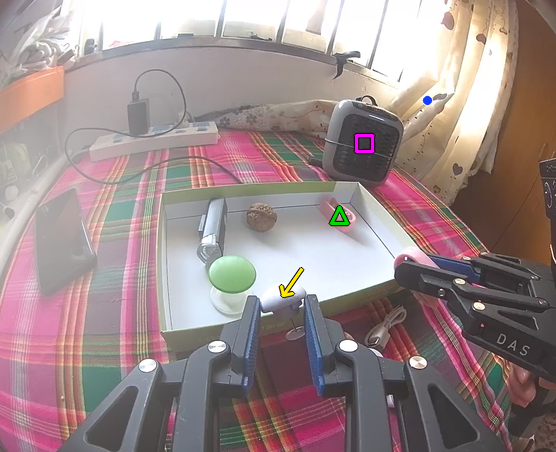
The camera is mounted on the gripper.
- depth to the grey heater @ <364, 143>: 31.8 centimeters
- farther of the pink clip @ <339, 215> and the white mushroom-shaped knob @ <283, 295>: the pink clip
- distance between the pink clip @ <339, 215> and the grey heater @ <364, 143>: 14.4 centimeters
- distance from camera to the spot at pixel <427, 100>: 47.3 centimeters
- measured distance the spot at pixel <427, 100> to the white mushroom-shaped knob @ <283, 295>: 66.9 centimeters
